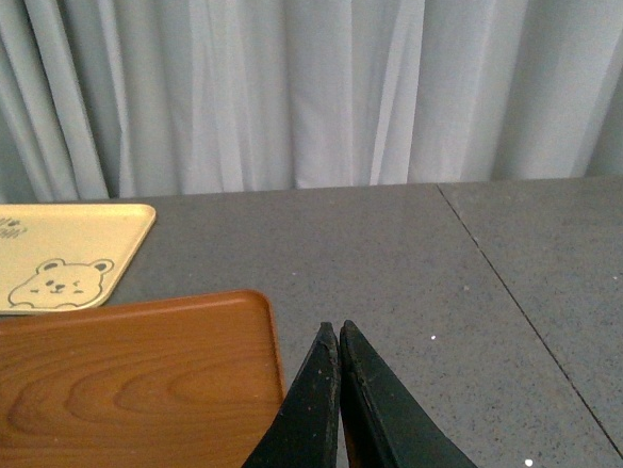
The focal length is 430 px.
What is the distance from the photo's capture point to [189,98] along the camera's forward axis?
0.59 m

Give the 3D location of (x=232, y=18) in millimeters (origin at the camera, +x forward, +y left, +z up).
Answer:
(542, 101, 276)

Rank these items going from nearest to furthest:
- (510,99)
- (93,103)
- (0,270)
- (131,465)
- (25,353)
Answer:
1. (131,465)
2. (25,353)
3. (0,270)
4. (93,103)
5. (510,99)

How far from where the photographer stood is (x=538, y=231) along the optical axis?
59.1 cm

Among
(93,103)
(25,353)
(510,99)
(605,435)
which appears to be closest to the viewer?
(605,435)

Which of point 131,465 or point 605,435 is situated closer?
point 131,465

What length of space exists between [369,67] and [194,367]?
442 millimetres

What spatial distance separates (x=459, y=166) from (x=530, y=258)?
8.20 inches

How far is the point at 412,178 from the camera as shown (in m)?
0.70

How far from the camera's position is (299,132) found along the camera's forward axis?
636mm

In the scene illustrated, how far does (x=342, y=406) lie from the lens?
0.09 metres

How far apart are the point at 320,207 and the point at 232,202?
0.14 metres

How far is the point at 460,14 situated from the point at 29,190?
68.9cm

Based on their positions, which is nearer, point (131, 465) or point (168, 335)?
point (131, 465)

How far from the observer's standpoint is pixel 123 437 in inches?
13.17

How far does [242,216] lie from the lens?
2.069 ft

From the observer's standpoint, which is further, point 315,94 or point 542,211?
point 542,211

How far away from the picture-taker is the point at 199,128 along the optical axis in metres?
0.62

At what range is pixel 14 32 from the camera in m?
0.53

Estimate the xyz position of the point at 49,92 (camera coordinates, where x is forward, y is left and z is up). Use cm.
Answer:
(58.7, 36.9, 19.9)

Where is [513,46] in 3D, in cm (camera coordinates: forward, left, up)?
(61.6, -29.3, 27.1)

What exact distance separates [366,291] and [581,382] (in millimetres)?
218

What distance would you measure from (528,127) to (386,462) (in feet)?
2.37
